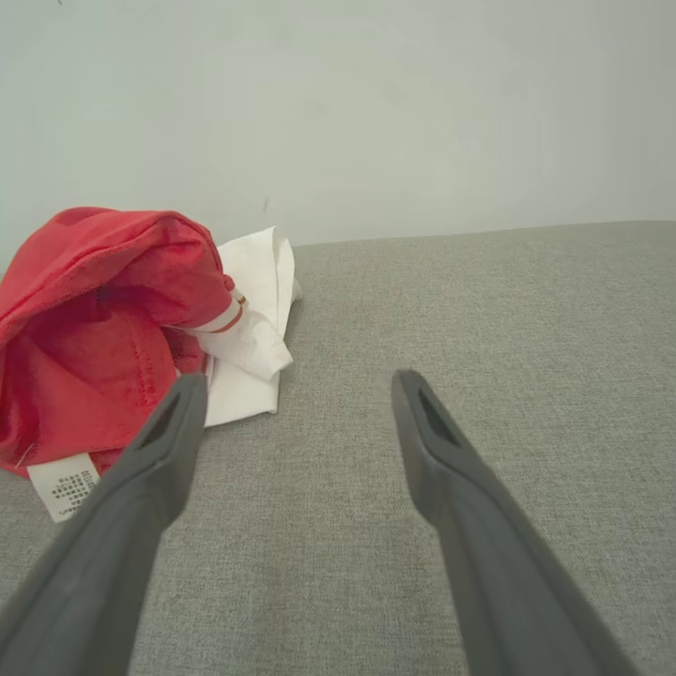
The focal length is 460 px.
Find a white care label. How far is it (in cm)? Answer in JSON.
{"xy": [63, 477], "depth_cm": 19.5}
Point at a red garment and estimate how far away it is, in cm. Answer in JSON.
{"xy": [116, 278], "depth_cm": 19.1}
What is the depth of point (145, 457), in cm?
8.3
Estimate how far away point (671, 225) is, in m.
0.425
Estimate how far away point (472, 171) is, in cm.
55.5
